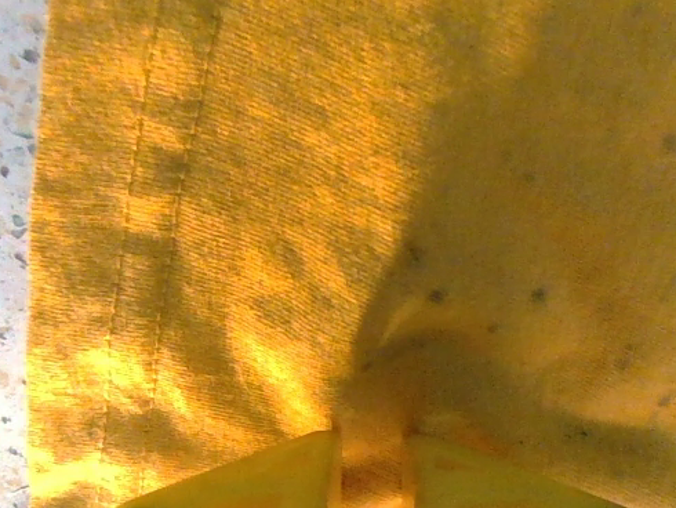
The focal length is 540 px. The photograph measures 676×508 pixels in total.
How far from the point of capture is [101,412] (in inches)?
3.60

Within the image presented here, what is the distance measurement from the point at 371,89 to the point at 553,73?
25 mm

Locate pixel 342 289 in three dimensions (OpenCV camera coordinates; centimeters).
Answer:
(0.1, 0.5, 8.1)

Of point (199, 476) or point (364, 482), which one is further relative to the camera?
point (364, 482)

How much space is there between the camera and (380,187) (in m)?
0.077

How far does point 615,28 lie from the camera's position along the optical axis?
0.228 feet

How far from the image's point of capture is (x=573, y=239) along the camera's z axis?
0.255ft

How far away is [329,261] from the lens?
0.081 m

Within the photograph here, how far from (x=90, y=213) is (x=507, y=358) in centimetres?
6.8

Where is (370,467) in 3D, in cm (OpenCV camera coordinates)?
(0.6, 3.7, 9.2)

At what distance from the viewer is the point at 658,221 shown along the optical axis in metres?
0.076

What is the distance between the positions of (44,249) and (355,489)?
6.5 centimetres

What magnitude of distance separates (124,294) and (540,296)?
0.210 feet

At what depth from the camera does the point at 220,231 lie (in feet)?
0.267

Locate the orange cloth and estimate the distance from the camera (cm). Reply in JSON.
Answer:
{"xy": [373, 479], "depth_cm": 9.3}

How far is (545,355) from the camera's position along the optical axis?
0.083 metres
